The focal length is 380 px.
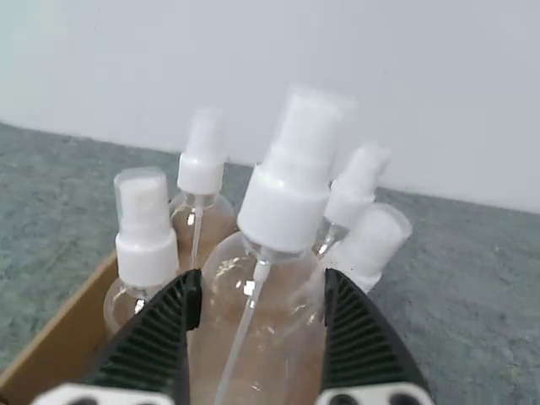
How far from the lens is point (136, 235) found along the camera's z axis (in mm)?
140

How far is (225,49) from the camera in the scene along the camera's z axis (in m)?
0.357

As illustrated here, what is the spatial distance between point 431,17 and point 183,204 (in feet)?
0.877

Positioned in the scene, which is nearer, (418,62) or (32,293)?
(32,293)

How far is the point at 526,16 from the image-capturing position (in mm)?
315

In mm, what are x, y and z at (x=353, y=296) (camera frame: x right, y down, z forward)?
(22, 27, 111)

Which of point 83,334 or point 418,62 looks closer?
point 83,334

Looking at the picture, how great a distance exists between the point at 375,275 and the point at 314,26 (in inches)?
10.36

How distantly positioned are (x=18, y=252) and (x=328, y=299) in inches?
10.79

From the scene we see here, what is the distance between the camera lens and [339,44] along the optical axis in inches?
13.57

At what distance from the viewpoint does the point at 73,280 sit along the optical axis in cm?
27.6

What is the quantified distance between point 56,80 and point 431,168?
1.322ft

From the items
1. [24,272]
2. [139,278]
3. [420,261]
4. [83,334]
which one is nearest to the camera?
[139,278]

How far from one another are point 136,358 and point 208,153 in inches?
4.75

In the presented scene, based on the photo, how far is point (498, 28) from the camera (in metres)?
0.324

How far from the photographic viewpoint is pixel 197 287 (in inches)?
4.43

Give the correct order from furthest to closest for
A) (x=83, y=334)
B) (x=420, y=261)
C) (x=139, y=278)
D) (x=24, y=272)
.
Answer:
(x=420, y=261) > (x=24, y=272) > (x=83, y=334) > (x=139, y=278)

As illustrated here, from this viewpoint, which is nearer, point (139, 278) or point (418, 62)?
point (139, 278)

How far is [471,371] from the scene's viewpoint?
26.5cm

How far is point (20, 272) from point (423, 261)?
12.85 inches

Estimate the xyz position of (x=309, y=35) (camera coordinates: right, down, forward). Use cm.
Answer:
(2.8, -15.1, 34.2)

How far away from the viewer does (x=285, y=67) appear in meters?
0.362

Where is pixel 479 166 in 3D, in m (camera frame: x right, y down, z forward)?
(0.214, -0.039, 0.405)
